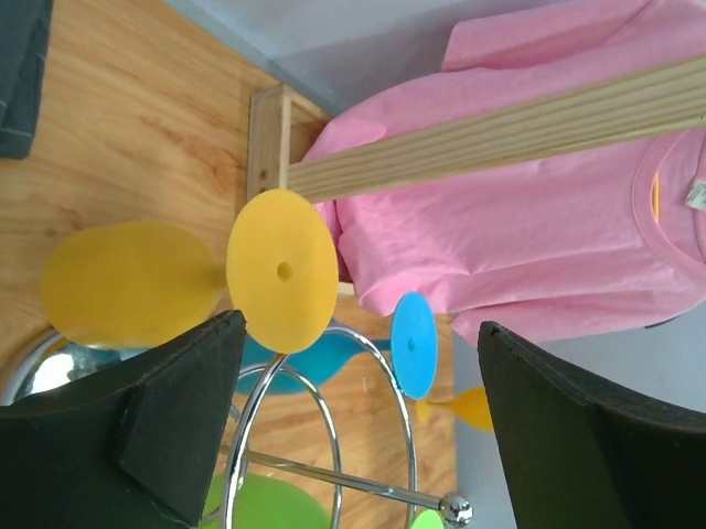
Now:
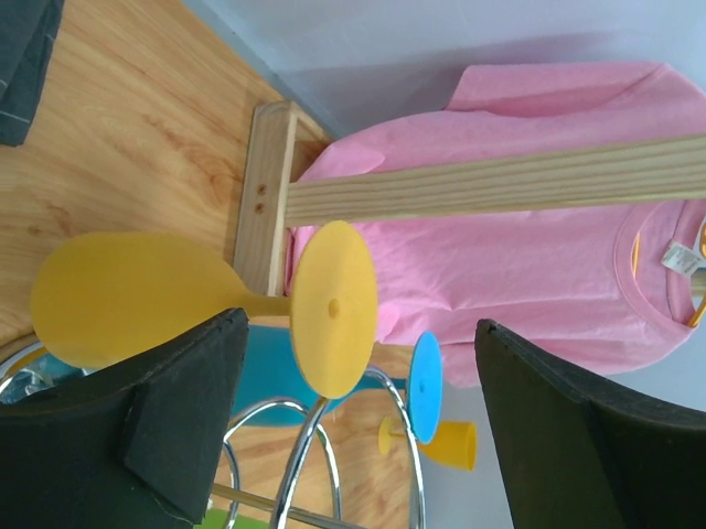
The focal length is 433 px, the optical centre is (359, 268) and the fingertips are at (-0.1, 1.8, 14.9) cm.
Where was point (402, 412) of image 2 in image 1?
[387, 371]
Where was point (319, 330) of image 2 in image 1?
[267, 291]
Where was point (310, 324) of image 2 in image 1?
[252, 286]
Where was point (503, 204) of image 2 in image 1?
[490, 159]
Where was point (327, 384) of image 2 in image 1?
[279, 340]
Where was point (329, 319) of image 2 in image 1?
[279, 281]
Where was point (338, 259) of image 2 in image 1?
[285, 225]
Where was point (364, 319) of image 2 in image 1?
[320, 279]
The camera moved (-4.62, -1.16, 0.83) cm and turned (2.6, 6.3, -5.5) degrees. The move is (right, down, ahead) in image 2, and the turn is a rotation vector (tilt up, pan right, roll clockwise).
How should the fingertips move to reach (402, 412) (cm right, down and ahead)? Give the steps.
Match in image 1: (387, 371)
Lens distortion: small
Corrected for the turn = (387, 371) rotated by (-2.6, -6.3, 5.5) degrees = (328, 392)
Disparity in x = 328 - 402 = -74 px
Pixels from centre = 328 - 359 = -31 px
Depth = (focal length * move right - pixels from centre * move ahead) / disparity = (433 * (-4.62) - (-31) * 0.83) / (-74) = (-2000.46 - (-25.73)) / (-74) = -1974.73 / (-74) = 26.7 cm
Right of the camera = (x - centre x) * depth / focal length = (402 - 359) * 26.7 / 433 = 2.7 cm
Down from the camera = (y - centre y) * depth / focal length = (412 - 268) * 26.7 / 433 = 8.9 cm
From the fingertips = (right, down, depth) - fingertips = (2.7, 8.9, 26.7) - (-0.1, 1.8, 14.9) = (2.8, 7.1, 11.8) cm
Would closing now pinch that exact spot? no
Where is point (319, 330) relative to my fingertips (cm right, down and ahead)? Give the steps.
Match in image 1: (267, 291)
Lens distortion: small
Corrected for the turn = (267, 291) rotated by (-2.6, -6.3, 5.5) degrees = (213, 300)
Disparity in x = 213 - 319 = -106 px
Pixels from centre = 213 - 359 = -146 px
Depth = (focal length * move right - pixels from centre * move ahead) / disparity = (433 * (-4.62) - (-146) * 0.83) / (-106) = (-2000.46 - (-121.18)) / (-106) = -1879.28 / (-106) = 17.7 cm
Right of the camera = (x - centre x) * depth / focal length = (319 - 359) * 17.7 / 433 = -1.6 cm
Down from the camera = (y - centre y) * depth / focal length = (330 - 268) * 17.7 / 433 = 2.5 cm
From the fingertips = (right, down, depth) - fingertips = (-1.6, 2.5, 17.7) - (-0.1, 1.8, 14.9) = (-1.5, 0.7, 2.8) cm
Would closing now pinch that exact spot? no
